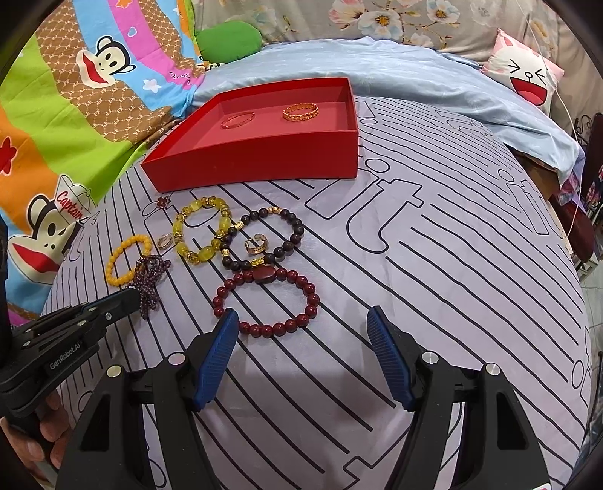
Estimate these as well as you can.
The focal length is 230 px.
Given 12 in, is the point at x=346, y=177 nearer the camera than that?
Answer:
yes
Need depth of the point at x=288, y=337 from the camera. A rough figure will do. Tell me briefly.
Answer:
Roughly 5 in from the viewpoint.
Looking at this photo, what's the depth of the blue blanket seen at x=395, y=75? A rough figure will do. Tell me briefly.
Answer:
15 in.
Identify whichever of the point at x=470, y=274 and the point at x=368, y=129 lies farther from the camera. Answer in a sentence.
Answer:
The point at x=368, y=129 is the farther one.
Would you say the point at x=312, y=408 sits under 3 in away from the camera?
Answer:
no
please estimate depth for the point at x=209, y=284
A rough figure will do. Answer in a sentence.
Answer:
The camera is 7 in from the point at x=209, y=284.
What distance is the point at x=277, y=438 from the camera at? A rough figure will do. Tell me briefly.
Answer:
Maybe 4 in.
